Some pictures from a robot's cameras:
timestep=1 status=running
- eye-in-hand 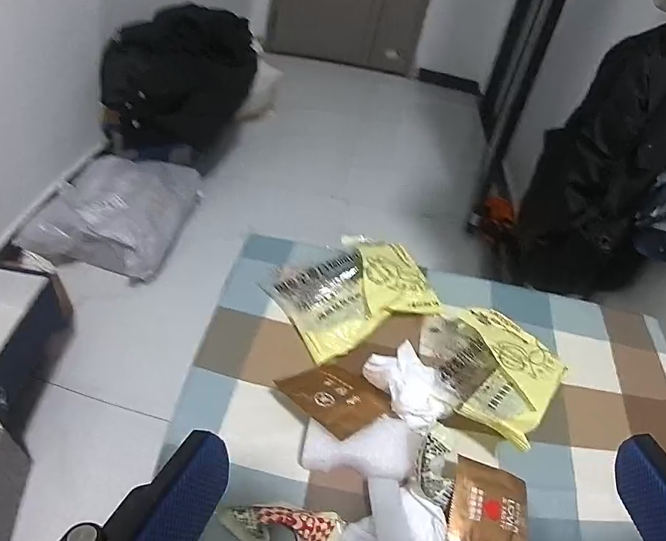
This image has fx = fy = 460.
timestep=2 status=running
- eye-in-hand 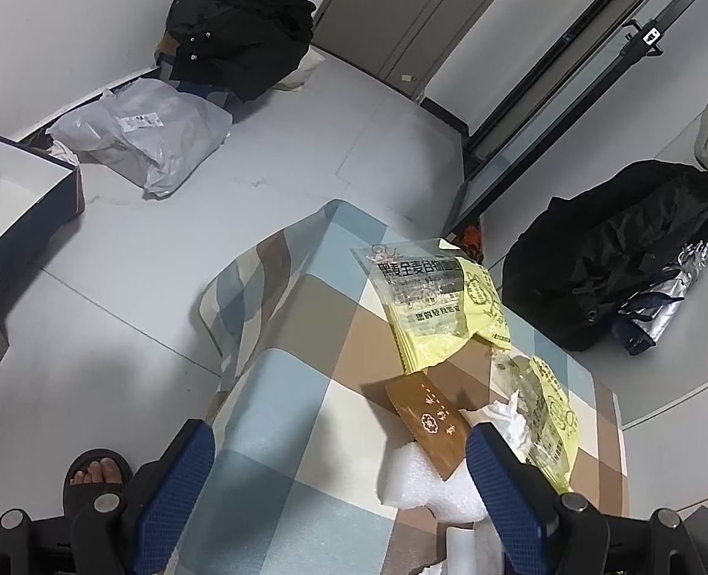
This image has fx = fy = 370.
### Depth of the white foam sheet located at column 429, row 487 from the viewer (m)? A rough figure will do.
0.17 metres

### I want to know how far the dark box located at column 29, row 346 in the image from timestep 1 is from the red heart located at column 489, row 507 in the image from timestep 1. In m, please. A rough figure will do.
0.68 metres

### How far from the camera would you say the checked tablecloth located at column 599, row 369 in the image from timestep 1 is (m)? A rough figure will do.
0.35 metres

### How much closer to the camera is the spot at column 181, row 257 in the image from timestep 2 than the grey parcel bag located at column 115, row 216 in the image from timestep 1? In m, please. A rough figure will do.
0.21 metres

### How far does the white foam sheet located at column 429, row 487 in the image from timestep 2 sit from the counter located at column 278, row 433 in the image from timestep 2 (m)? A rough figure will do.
0.08 metres

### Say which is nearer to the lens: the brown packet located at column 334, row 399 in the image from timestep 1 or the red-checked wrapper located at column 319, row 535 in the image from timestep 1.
the red-checked wrapper

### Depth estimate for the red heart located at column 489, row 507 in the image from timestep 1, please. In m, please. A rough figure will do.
0.24 metres

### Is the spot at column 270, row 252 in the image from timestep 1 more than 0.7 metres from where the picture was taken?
no

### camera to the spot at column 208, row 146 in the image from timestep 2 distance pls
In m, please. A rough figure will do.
0.82 metres

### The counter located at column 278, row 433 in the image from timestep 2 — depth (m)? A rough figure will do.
0.17 metres

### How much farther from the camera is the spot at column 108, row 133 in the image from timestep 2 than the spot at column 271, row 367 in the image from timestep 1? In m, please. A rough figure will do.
0.29 metres

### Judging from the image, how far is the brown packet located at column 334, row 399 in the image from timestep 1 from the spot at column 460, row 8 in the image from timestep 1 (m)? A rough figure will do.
2.36 metres

